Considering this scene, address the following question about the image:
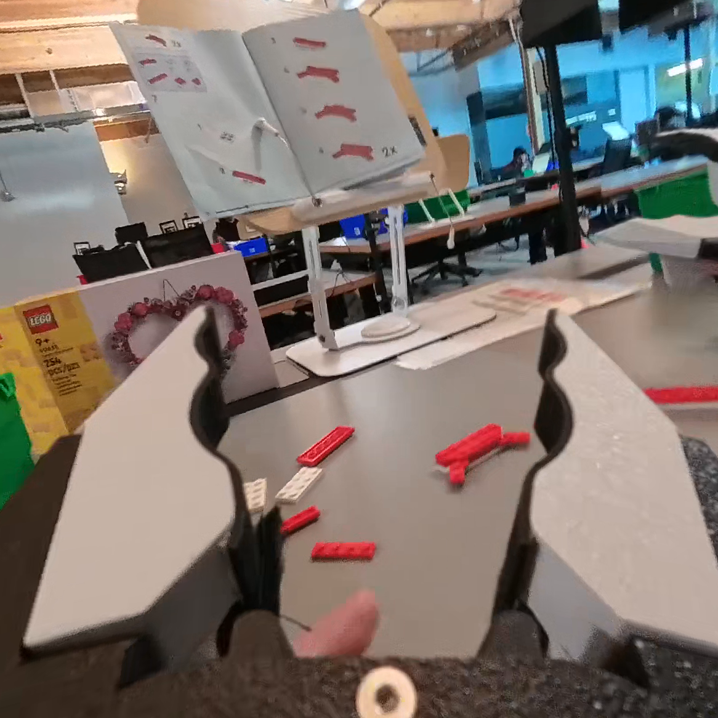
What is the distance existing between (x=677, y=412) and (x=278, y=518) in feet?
0.805

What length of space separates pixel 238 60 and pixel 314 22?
9.1 cm

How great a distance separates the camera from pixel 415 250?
2.009m

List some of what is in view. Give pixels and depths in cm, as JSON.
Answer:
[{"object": "grey table", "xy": [430, 596], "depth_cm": 20.8}, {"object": "small red brick assembly", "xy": [478, 449], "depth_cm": 29.1}, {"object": "open booklet", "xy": [270, 110], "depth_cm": 48.1}, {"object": "white stand", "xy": [366, 340], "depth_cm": 57.8}]

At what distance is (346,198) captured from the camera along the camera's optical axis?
49.1 cm

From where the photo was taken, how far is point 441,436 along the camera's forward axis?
335 mm

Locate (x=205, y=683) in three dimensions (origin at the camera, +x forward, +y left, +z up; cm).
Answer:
(5.2, 1.5, -3.3)

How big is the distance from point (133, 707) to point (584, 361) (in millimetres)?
96

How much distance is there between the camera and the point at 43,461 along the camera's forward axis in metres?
0.084

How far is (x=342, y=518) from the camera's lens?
10.78 inches

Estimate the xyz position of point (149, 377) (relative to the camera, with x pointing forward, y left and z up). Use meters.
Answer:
(0.103, 0.042, -0.004)

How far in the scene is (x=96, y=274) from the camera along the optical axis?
96.98 inches

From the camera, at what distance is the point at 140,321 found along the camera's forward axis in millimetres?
453

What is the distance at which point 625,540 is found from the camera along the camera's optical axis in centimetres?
6.8
